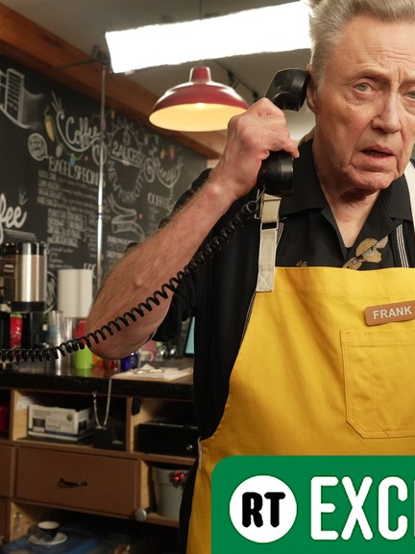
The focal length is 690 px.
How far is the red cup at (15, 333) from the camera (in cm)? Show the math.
Endpoints: (16, 314), (15, 348)
Physical span ~ 16.3 cm
Span in the image = sqrt((16 - 15)**2 + (348 - 314)**2) = 34 px
Depth = focal length * physical span / span in the image = 690 * 16.3 / 34 = 330.8 cm
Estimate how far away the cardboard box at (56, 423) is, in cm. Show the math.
Endpoints: (26, 421), (92, 426)
Physical span ~ 26.9 cm
Span in the image = sqrt((92 - 26)**2 + (426 - 421)**2) = 66 px
Depth = focal length * physical span / span in the image = 690 * 26.9 / 66 = 281.2 cm
